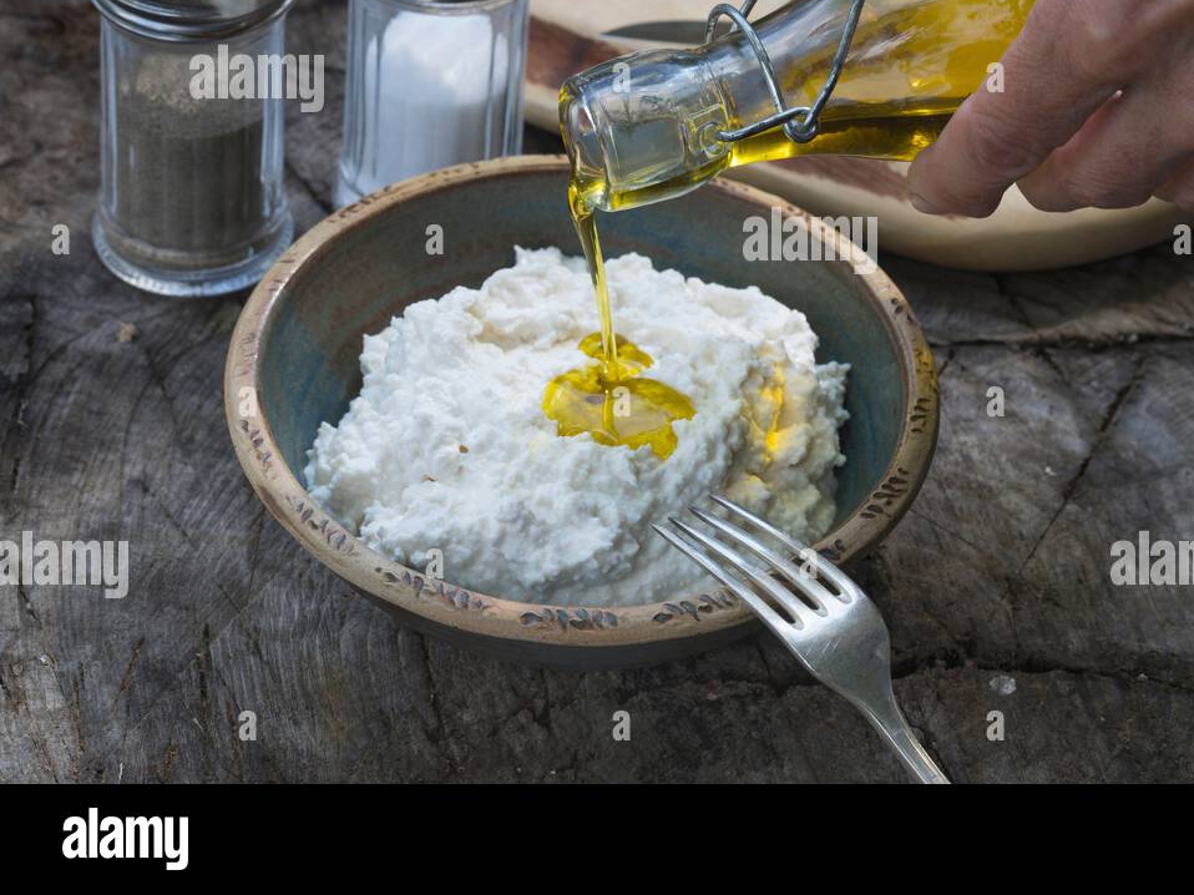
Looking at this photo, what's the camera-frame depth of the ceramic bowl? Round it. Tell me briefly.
59cm from the camera.
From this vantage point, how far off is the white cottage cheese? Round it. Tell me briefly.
Somewhere near 52cm.
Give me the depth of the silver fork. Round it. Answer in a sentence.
It's roughly 50cm from the lens.
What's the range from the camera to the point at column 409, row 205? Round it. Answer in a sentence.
Its depth is about 57cm.
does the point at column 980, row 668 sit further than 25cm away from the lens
Yes
